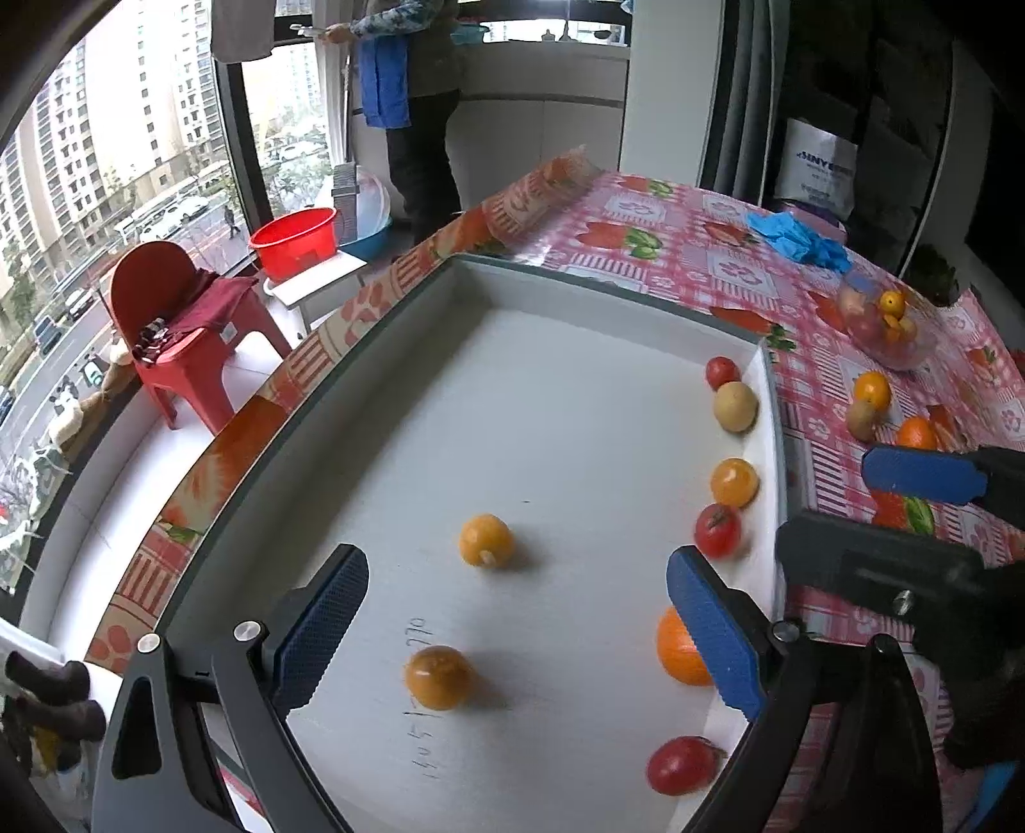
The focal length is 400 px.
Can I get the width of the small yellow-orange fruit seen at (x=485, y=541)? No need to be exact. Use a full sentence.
A grasp on the small yellow-orange fruit seen at (x=485, y=541) requires a jaw opening of about 21 mm.
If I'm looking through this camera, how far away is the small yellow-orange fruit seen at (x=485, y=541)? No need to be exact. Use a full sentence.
The small yellow-orange fruit seen at (x=485, y=541) lies at roughly 138 mm from the camera.
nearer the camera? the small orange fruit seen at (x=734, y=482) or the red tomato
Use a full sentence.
In the comparison between the small orange fruit seen at (x=734, y=482) and the red tomato, the closer to the camera is the small orange fruit.
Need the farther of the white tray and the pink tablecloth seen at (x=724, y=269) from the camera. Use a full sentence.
Of the white tray and the pink tablecloth, the one farther from the camera is the pink tablecloth.
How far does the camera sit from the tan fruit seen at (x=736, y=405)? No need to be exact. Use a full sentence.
Along the camera's viewing axis, the tan fruit seen at (x=736, y=405) is 182 mm out.
